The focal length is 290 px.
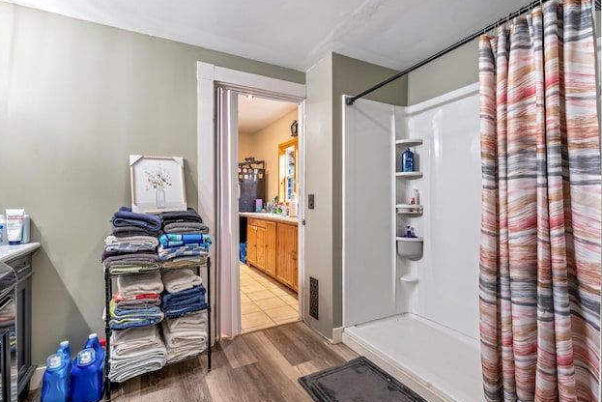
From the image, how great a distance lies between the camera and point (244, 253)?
5.18 m

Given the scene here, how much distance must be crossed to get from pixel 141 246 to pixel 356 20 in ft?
6.57

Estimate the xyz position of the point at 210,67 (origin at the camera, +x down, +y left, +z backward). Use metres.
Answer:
(-1.05, 0.71, -2.31)

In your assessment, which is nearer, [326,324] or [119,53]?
[119,53]

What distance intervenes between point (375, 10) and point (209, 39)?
1.20m

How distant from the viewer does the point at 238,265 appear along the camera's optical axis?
253 centimetres

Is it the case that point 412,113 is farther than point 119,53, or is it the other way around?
point 412,113

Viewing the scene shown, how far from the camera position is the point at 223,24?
202cm

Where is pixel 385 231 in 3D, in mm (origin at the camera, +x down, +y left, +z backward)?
(274, -755, -2637)

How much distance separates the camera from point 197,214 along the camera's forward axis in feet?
7.07

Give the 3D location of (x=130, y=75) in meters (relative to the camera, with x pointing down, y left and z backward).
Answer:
(-0.88, 1.20, -2.08)

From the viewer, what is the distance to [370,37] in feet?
7.20

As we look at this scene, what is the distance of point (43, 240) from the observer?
1.86 metres

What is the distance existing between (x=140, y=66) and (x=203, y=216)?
1167 mm

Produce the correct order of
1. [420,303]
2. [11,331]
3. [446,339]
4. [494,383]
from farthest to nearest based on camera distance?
[420,303], [446,339], [494,383], [11,331]

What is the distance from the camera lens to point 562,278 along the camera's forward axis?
3.59 feet

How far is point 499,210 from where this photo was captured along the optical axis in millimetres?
1344

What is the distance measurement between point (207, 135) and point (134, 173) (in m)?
0.58

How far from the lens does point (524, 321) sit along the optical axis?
3.94ft

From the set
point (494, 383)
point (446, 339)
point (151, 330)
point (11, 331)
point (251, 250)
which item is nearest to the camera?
point (11, 331)

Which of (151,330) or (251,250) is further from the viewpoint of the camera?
(251,250)

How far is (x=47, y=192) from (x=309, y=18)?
202 centimetres

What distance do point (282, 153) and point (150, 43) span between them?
2845 mm
